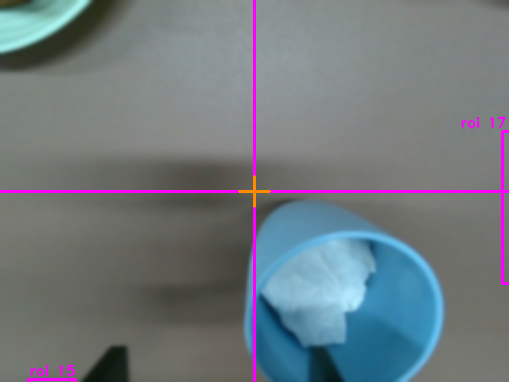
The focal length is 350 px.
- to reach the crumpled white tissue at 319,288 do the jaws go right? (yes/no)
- Yes.
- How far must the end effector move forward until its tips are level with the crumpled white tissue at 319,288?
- ~30 millimetres.
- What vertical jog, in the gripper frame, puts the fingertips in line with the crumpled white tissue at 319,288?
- Up: 25 millimetres.
